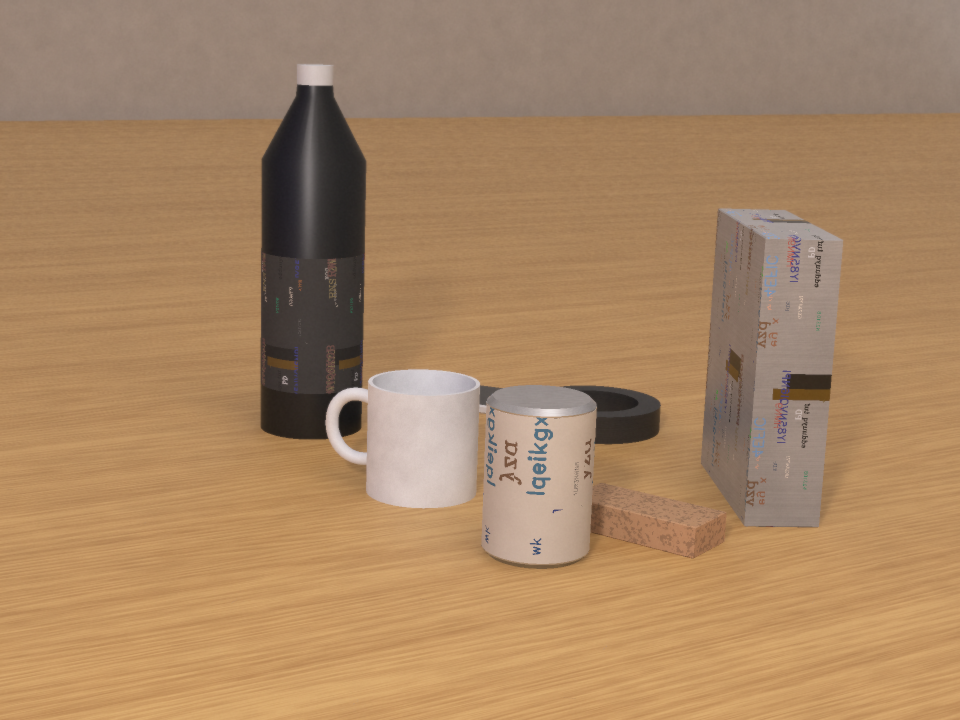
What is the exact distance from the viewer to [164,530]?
1.11 metres

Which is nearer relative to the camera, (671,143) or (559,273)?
(559,273)

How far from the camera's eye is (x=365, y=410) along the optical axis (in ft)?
4.76

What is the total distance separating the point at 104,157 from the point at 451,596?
2.74 meters

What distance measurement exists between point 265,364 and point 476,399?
0.25 m

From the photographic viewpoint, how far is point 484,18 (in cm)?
514.6

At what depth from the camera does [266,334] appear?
134.9 centimetres

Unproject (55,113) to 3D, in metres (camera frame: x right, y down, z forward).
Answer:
(-1.197, -0.695, 4.485)

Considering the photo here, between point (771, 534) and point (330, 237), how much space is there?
438 mm

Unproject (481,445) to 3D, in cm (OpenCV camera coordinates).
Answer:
(0.1, 7.3, 135.0)

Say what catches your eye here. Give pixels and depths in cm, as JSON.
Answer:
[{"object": "can", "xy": [538, 476], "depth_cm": 104.2}]

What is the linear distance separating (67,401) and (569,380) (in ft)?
1.60

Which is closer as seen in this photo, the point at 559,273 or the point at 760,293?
the point at 760,293

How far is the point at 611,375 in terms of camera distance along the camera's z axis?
1.62 meters

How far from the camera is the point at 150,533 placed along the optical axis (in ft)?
3.62

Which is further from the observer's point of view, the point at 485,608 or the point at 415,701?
the point at 485,608

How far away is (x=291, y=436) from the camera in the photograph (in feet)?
4.43

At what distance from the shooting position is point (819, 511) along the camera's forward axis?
45.75 inches
